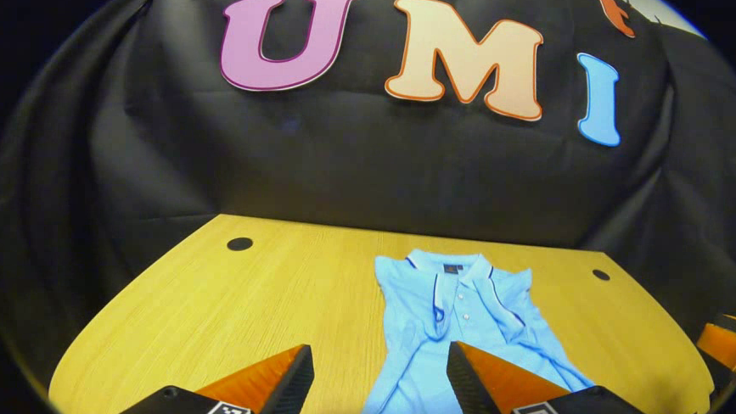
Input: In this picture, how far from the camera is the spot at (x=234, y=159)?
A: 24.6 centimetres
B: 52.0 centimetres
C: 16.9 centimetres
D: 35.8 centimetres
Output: B
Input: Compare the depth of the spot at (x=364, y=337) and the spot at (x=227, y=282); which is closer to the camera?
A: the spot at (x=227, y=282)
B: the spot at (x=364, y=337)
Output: B
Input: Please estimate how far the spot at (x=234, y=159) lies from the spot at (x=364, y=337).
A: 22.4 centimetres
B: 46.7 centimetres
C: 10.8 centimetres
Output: B
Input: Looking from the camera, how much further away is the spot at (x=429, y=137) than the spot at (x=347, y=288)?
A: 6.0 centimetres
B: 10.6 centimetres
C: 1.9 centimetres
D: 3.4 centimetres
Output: B
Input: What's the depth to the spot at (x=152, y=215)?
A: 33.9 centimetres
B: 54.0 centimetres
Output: B
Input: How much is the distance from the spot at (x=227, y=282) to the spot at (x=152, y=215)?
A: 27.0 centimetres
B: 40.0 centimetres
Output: B
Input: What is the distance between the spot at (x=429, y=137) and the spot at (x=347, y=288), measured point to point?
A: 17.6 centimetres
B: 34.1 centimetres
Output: B
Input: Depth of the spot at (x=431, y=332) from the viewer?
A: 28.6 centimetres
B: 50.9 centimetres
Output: A
